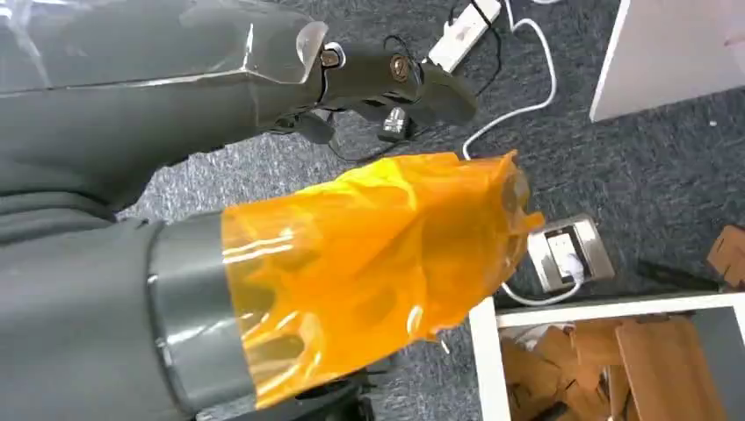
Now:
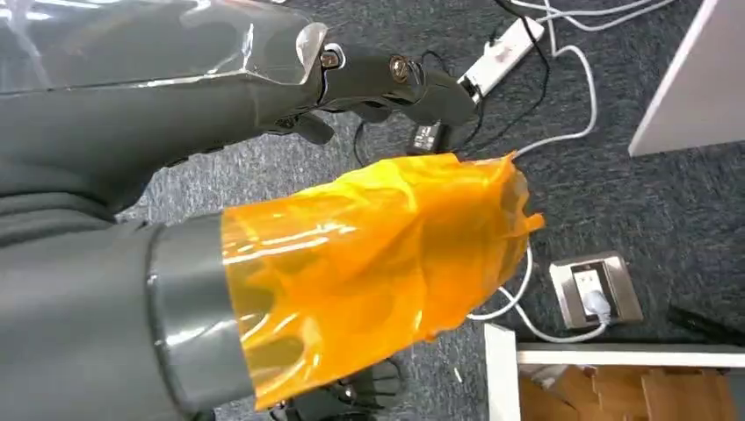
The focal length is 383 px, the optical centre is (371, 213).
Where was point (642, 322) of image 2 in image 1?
[614, 278]
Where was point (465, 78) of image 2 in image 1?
[427, 59]
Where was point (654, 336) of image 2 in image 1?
[626, 290]
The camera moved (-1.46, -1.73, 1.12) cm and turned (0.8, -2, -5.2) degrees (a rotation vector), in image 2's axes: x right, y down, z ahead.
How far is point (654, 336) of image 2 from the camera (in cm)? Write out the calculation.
In image 1: (626, 290)
Lens distortion: small
Without the rotation = (626, 290) rotated by (-0.8, 2, 5.2) degrees = (638, 322)
Disparity in x = 638 - 654 = -16 px
Pixels from centre = 638 - 371 = 267 px
Depth = (focal length * move right - pixels from centre * move ahead) / disparity = (383 * (-1.46) - 267 * 1.12) / (-16) = (-559.18 - 299.04) / (-16) = -858.22 / (-16) = 53.6 cm
